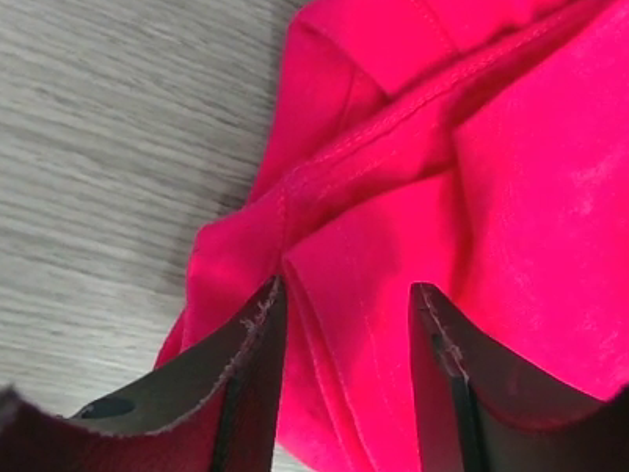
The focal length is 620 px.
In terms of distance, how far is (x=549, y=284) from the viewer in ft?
0.517

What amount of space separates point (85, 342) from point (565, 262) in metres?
0.128

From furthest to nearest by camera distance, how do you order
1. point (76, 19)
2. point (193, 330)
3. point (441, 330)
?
point (193, 330)
point (76, 19)
point (441, 330)

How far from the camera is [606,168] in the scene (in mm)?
150

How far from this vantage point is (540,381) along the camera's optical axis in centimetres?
8.3

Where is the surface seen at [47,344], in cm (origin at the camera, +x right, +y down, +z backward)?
(-6.9, 2.8, -16.7)

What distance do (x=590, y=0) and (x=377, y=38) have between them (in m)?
0.052

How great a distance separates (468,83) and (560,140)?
2.7 centimetres

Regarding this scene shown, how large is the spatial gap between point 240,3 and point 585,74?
8.2cm

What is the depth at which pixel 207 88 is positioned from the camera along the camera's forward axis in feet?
0.468

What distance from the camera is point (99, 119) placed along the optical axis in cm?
14.2

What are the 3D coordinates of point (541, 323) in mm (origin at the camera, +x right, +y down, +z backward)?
(61, 23, -161)

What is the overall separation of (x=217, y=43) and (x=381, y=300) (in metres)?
0.074

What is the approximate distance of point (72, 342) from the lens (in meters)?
0.168

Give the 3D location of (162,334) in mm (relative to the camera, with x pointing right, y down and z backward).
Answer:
(-41, 27, -172)

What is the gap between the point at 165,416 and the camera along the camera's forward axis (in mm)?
70

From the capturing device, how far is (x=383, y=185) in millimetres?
150

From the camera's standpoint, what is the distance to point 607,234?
0.157m

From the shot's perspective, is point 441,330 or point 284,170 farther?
point 284,170

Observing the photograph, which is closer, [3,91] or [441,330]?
[441,330]

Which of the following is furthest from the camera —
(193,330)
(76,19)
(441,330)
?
(193,330)

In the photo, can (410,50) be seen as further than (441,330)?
Yes

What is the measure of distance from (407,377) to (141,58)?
10.4 cm
